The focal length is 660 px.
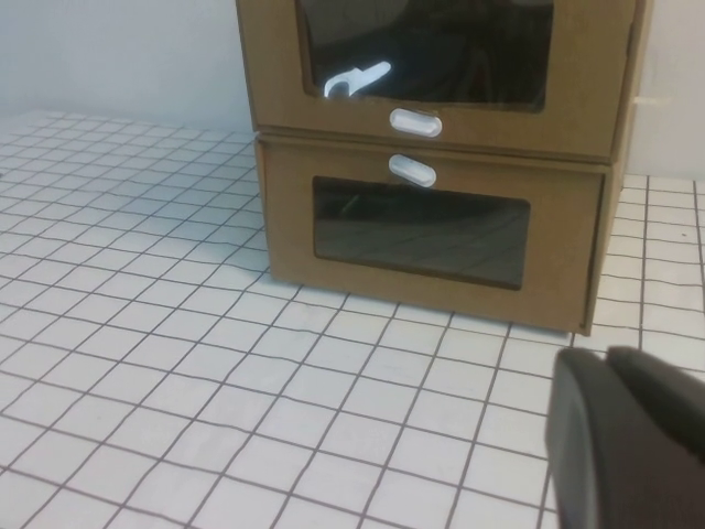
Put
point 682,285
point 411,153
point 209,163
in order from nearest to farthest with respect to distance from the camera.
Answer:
point 411,153 → point 682,285 → point 209,163

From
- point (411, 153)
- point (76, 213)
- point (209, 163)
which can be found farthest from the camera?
point (209, 163)

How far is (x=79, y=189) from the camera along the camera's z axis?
859mm

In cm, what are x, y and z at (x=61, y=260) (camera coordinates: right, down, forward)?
(-29.1, -1.2, 69.2)

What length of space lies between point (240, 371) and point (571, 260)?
263 millimetres

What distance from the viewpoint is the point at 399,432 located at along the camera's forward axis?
1.476ft

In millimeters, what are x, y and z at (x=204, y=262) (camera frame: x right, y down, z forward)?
(-141, -9, 672)

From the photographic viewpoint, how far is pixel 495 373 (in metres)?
0.49

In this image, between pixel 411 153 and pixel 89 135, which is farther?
pixel 89 135

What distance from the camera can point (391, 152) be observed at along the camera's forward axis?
517 millimetres

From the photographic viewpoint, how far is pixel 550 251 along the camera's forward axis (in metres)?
0.50

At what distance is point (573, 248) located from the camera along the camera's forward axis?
1.601ft

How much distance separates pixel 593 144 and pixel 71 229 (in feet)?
1.86

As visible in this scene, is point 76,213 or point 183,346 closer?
point 183,346

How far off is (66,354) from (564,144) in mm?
417

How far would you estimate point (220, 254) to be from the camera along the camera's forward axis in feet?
2.25

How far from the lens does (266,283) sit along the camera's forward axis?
2.058 feet

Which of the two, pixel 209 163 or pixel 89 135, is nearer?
pixel 209 163

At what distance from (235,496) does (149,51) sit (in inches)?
31.95

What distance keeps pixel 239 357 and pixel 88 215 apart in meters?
0.36

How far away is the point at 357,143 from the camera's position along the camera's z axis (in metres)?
0.53

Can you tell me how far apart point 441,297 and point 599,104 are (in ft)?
0.67

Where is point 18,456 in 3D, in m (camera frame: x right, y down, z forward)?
(-0.218, 0.124, 0.451)
